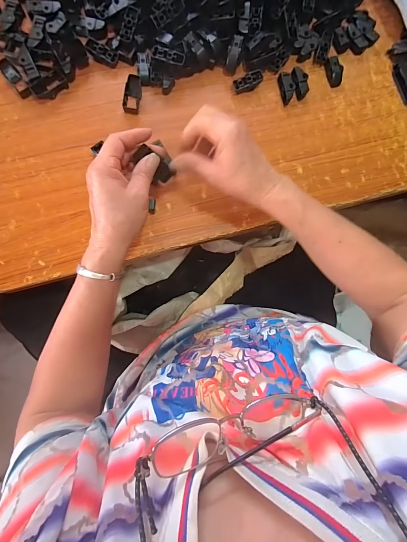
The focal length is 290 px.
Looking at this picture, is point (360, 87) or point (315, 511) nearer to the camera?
point (315, 511)

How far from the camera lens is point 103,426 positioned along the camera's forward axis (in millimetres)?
310

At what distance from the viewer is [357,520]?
16.0 cm

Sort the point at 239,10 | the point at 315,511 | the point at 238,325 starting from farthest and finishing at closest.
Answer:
the point at 239,10, the point at 238,325, the point at 315,511

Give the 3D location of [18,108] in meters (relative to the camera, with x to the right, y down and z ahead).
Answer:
(-0.272, -0.239, 0.432)

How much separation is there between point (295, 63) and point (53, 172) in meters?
0.417

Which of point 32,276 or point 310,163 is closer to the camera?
point 32,276

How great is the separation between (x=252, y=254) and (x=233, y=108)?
0.246 metres

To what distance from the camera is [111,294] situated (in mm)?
351

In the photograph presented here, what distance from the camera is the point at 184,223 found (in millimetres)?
446

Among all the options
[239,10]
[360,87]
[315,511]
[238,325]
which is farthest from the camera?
[360,87]

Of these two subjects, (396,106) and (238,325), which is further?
(396,106)

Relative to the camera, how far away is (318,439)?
20.9cm

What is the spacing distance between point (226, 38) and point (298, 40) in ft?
0.402

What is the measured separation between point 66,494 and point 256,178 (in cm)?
34.0

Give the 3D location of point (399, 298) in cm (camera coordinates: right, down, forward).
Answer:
(22.2, 3.1, 33.3)

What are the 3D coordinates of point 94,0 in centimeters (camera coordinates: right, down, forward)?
(-16.4, -40.5, 44.0)

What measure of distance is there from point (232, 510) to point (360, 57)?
641 mm

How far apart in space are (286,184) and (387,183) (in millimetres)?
242

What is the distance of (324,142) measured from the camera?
0.471 meters

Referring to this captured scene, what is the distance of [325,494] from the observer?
0.177 m

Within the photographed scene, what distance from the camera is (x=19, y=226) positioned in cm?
41.7

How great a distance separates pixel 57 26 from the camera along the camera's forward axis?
0.423 meters
